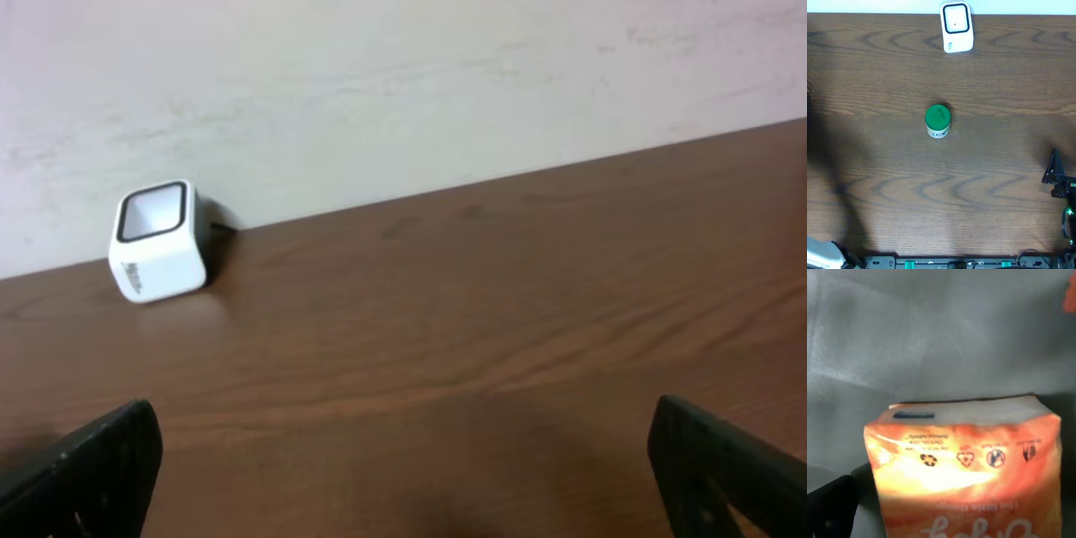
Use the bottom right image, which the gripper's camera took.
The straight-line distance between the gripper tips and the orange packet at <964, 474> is 1.2 in.
